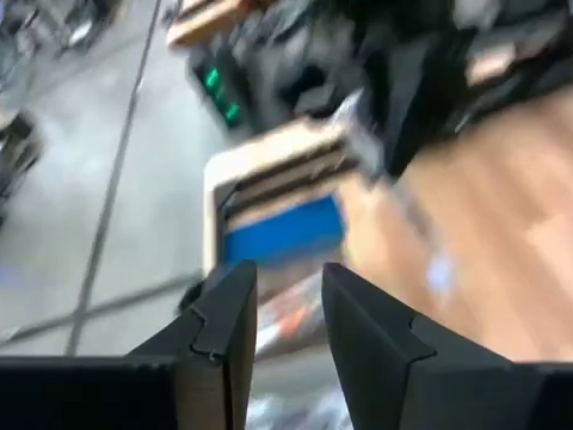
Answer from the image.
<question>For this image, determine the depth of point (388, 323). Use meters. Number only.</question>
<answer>0.072</answer>
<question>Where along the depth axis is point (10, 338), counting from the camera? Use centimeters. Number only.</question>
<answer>210.8</answer>
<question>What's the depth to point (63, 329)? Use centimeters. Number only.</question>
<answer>198.4</answer>
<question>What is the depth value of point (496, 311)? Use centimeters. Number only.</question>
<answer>45.0</answer>
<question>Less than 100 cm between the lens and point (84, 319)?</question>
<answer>no</answer>
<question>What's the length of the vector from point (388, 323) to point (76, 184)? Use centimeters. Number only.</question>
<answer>334.7</answer>
